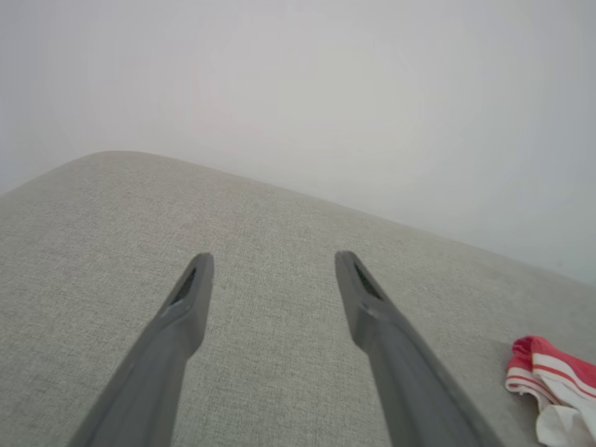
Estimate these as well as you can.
Estimate the distance between the camera and the pale wall at x=315, y=94. In cm, please. Round it. 53
What's the 3D distance the surface at x=494, y=393 to the pale wall at x=315, y=94, in cm? Round it. 47
Of the surface at x=338, y=108 and the surface at x=494, y=393, which one is farther from the camera? surface at x=338, y=108
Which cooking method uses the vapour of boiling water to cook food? Steaming.
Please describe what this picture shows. Two dark gripper fingers extend over a plain grey surface, with a piece of red and white fabric at the right edge and a pale wall in the background.
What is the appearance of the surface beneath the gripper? A plain, grey, finely textured surface.
Is the surface at x=85, y=234 or is the surface at x=560, y=87 the farther one from the camera? surface at x=560, y=87
